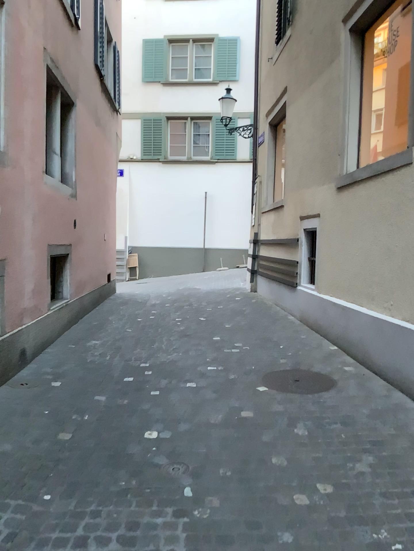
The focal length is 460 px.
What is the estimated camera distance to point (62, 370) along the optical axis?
4.53m

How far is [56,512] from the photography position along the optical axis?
2.31 metres

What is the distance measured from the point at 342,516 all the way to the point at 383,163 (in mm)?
3346

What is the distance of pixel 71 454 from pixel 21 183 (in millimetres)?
2561

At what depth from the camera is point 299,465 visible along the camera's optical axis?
278 cm

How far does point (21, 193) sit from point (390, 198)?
3510 mm

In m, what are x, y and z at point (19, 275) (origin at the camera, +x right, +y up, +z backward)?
(-1.75, -0.06, -4.29)

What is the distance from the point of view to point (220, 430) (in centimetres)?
326

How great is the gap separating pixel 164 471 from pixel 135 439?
0.48 m

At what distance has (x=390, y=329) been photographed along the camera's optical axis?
14.2 feet

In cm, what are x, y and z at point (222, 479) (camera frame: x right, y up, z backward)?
(9, -121, -262)

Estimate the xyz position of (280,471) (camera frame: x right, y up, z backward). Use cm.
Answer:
(44, -120, -271)

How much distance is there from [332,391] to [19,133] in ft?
12.1

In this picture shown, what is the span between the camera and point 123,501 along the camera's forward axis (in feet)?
7.91

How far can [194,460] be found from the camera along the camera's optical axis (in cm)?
285

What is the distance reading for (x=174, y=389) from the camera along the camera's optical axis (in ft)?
13.5

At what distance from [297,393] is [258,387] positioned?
363 mm

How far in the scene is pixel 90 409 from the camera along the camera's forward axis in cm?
363
